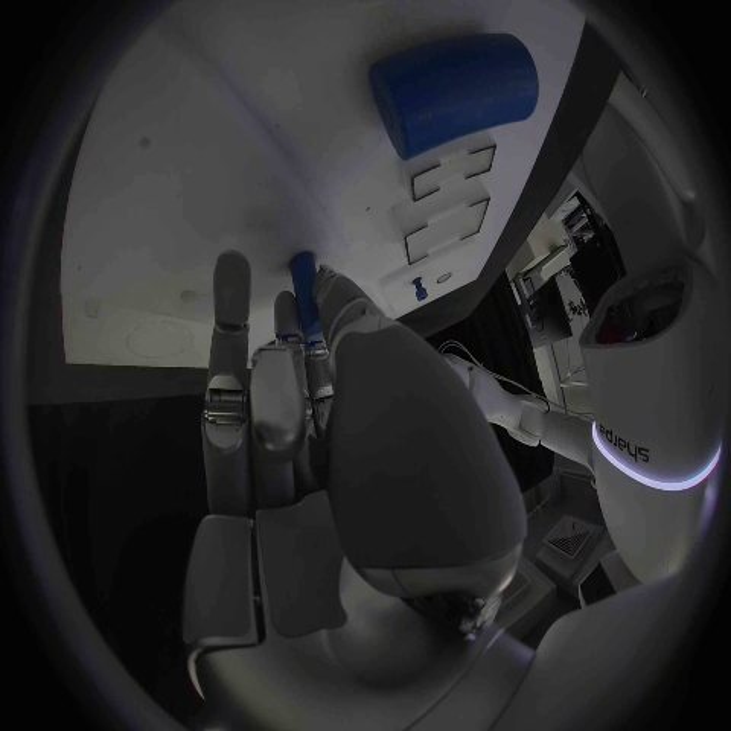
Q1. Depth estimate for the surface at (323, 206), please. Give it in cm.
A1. Around 10.2 cm.

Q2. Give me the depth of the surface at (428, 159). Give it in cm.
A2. 8.5 cm from the camera.

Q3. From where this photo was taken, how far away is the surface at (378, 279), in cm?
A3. Approximately 20.3 cm.

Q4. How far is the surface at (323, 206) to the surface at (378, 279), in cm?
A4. ~10.8 cm

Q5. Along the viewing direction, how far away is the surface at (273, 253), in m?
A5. Close to 0.102 m.

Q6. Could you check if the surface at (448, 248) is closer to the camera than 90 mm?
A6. No.

